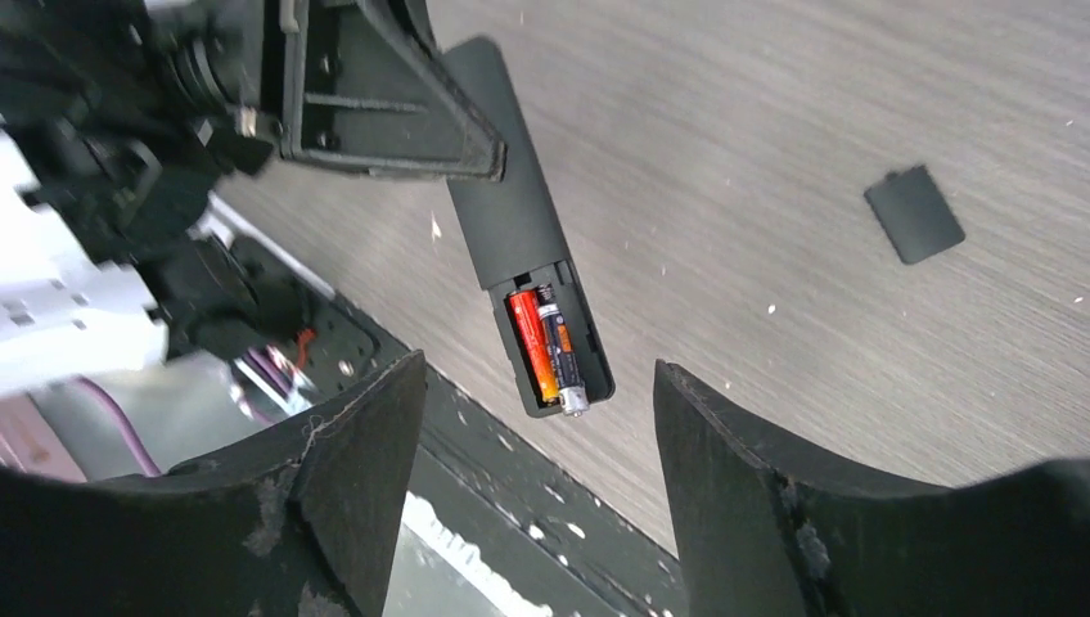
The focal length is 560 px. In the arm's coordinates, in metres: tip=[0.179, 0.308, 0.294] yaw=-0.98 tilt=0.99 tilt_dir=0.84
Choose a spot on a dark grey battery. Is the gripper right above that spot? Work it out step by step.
Dark grey battery: pixel (562, 348)
Where the gripper would land: (601, 364)
Gap right in the picture ≈ -0.013 m
Gap up in the picture ≈ 0.005 m
Picture right, in the arm's axes = (cos(yaw), sin(yaw)) = (cos(-0.98), sin(-0.98)) = (0.557, -0.830)
Picture up, in the arm's axes = (-sin(yaw), cos(yaw)) = (0.830, 0.557)
Move = gap right × picture right + gap up × picture up = -0.013 × (0.557, -0.830) + 0.005 × (0.830, 0.557) = (-0.003, 0.014) m
Goal = tip + move = (0.179, 0.308) + (-0.003, 0.014) = (0.176, 0.322) m
Distance to move = √((-0.003)² + 0.014²) = 0.014 m
Lined up (within 0.02 m)? 0.014 < 0.02, so yes
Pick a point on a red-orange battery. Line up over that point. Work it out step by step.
Red-orange battery: pixel (528, 337)
Where the gripper would land: (601, 364)
Gap right in the picture ≈ -0.027 m
Gap up in the picture ≈ 0.010 m
Picture right, in the arm's axes = (cos(yaw), sin(yaw)) = (cos(-0.98), sin(-0.98)) = (0.557, -0.830)
Picture up, in the arm's axes = (-sin(yaw), cos(yaw)) = (0.830, 0.557)
Move = gap right × picture right + gap up × picture up = -0.027 × (0.557, -0.830) + 0.010 × (0.830, 0.557) = (-0.007, 0.028) m
Goal = tip + move = (0.179, 0.308) + (-0.007, 0.028) = (0.172, 0.336) m
Distance to move = √((-0.007)² + 0.028²) = 0.029 m
Lined up before the move (within 0.02 m)? 0.029 ≥ 0.02, so no
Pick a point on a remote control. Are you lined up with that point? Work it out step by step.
Remote control: pixel (504, 193)
Where the gripper would land: (601, 364)
Gap right in the picture ≈ -0.034 m
Gap up in the picture ≈ 0.065 m
Picture right, in the arm's axes = (cos(yaw), sin(yaw)) = (cos(-0.98), sin(-0.98)) = (0.557, -0.830)
Picture up, in the arm's axes = (-sin(yaw), cos(yaw)) = (0.830, 0.557)
Move = gap right × picture right + gap up × picture up = -0.034 × (0.557, -0.830) + 0.065 × (0.830, 0.557) = (0.035, 0.064) m
Goal = tip + move = (0.179, 0.308) + (0.035, 0.064) = (0.214, 0.372) m
Distance to move = √(0.035² + 0.064²) = 0.073 m
Lined up (within 0.02 m)? 0.073 ≥ 0.02, so no
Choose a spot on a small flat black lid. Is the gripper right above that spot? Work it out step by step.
Small flat black lid: pixel (914, 214)
Where the gripper would land: (601, 364)
Gap right in the picture ≈ 0.153 m
Gap up in the picture ≈ 0.092 m
Picture right, in the arm's axes = (cos(yaw), sin(yaw)) = (cos(-0.98), sin(-0.98)) = (0.557, -0.830)
Picture up, in the arm's axes = (-sin(yaw), cos(yaw)) = (0.830, 0.557)
Move = gap right × picture right + gap up × picture up = 0.153 × (0.557, -0.830) + 0.092 × (0.830, 0.557) = (0.162, -0.076) m
Goal = tip + move = (0.179, 0.308) + (0.162, -0.076) = (0.341, 0.232) m
Distance to move = √(0.162² + (-0.076)²) = 0.179 m
Lined up (within 0.02 m)? 0.179 ≥ 0.02, so no
